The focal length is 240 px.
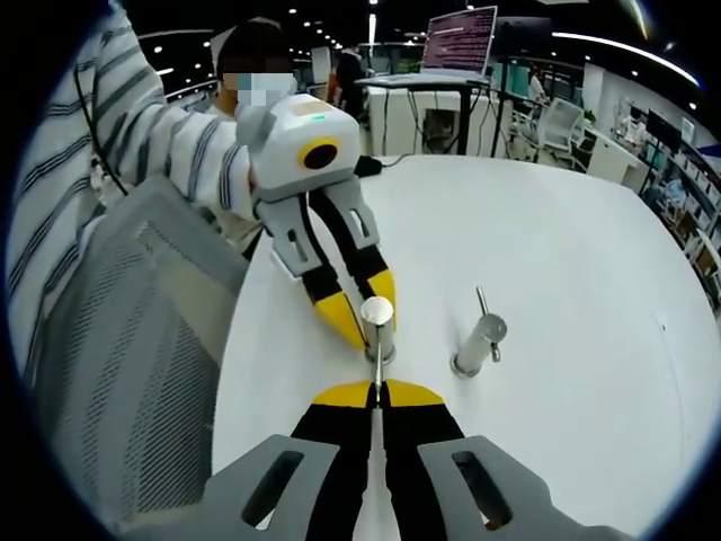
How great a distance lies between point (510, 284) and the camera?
8.81 inches

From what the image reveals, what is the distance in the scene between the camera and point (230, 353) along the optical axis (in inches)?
7.54

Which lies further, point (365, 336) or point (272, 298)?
point (272, 298)

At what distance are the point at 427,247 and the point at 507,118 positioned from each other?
2.004 m

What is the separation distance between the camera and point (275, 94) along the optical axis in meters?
0.109

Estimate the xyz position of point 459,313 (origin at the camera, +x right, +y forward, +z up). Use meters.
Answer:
(0.080, 0.207, -0.035)

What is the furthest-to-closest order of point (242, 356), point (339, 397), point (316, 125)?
point (242, 356), point (316, 125), point (339, 397)

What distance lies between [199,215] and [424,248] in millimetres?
262

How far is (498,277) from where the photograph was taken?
231 mm

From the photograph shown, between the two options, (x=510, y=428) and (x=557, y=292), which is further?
(x=557, y=292)

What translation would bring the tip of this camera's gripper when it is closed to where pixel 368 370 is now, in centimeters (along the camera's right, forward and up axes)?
(-0.6, 5.4, -1.3)

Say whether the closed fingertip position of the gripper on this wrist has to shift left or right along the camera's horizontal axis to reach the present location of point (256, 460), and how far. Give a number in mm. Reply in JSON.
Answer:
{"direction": "left", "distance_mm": 35}

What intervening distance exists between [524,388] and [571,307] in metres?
0.120

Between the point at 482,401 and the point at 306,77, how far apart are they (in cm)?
588.1

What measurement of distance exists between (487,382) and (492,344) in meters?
0.064

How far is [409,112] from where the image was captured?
60.49 inches

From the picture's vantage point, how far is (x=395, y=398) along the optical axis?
92 mm

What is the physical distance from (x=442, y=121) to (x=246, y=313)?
7.921 feet

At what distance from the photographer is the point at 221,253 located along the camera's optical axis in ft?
0.791

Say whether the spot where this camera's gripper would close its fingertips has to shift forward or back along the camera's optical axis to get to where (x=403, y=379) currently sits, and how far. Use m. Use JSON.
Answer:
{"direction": "forward", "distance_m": 0.046}

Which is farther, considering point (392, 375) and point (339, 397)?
point (392, 375)

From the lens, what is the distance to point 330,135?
121 millimetres

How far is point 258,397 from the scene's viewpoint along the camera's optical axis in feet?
0.540

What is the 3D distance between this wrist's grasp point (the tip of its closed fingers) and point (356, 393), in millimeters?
36

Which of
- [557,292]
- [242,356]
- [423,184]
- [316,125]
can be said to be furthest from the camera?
[423,184]

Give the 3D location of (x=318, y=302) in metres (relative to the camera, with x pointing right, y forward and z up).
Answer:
(-0.036, 0.157, -0.018)

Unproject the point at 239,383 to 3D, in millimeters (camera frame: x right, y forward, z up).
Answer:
(-116, 172, -95)
